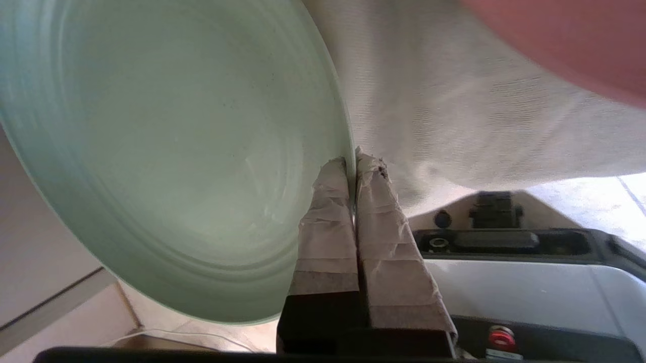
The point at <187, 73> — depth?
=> 15.7 centimeters
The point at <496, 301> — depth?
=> 40.9 centimeters
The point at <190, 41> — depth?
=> 14.7 centimeters
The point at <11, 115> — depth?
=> 15.8 centimeters
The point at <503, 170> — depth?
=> 14.1 centimeters
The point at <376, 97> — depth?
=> 14.3 centimeters
